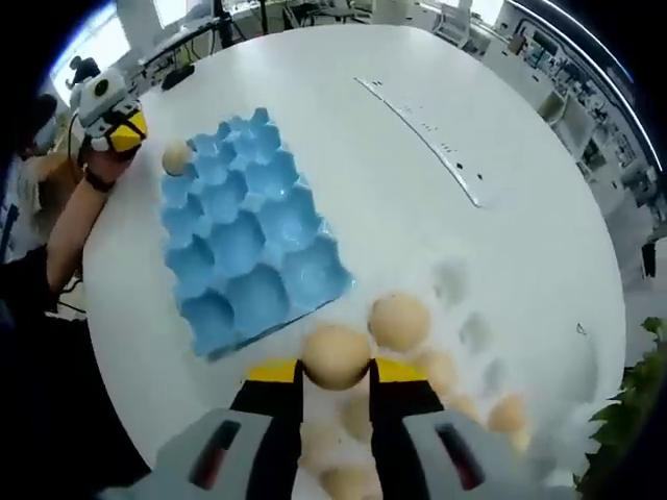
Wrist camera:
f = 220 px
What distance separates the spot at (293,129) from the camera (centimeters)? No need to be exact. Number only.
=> 24
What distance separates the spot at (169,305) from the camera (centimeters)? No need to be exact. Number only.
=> 18
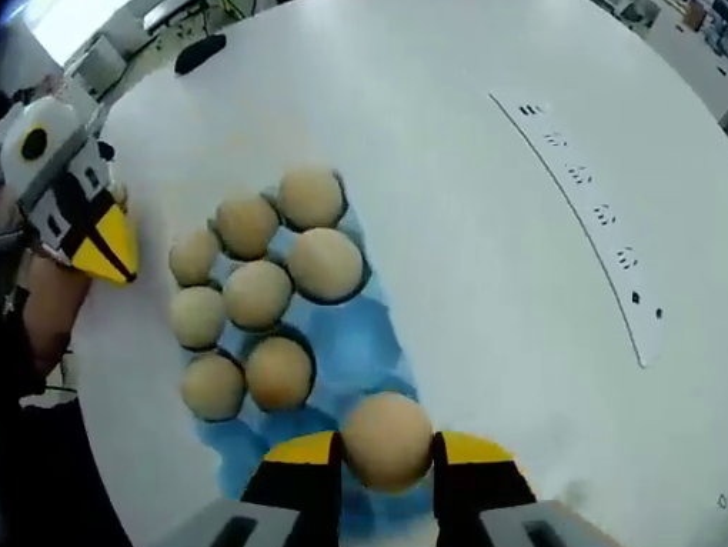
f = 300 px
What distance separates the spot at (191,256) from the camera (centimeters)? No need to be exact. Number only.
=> 16
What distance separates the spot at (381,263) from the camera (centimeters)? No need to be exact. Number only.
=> 18
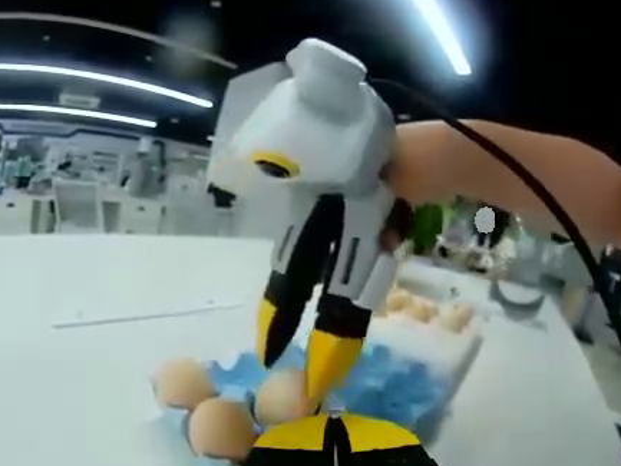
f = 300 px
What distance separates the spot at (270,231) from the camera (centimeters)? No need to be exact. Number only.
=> 340
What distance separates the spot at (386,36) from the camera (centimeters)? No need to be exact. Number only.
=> 265
